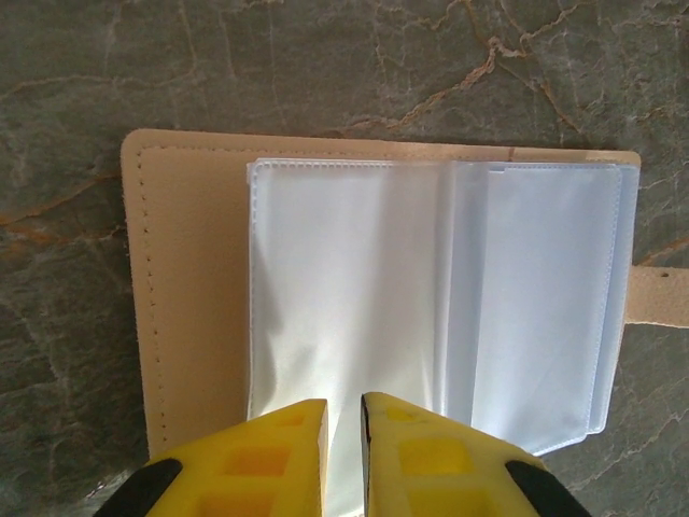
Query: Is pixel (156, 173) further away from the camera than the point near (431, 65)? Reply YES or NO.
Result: NO
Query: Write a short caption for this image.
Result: Tan card holder with clear sleeves
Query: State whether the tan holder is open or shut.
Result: The tan holder is open.
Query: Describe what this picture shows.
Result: A tan wallet-like holder with clear plastic sleeves lies on a dark, veined stone-look surface, with yellow gripper fingers at the bottom edge.
